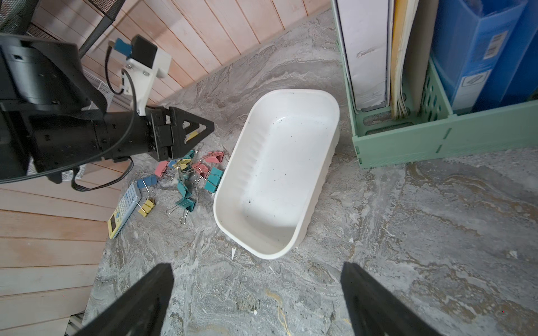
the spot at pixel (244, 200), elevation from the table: 0 cm
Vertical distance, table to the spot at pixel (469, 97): 8 cm
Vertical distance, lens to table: 31 cm
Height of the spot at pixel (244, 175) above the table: 2 cm
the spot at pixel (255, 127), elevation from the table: 4 cm
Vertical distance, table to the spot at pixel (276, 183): 0 cm
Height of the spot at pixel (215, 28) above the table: 8 cm
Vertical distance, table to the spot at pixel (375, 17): 16 cm
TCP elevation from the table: 22 cm
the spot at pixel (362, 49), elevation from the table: 13 cm
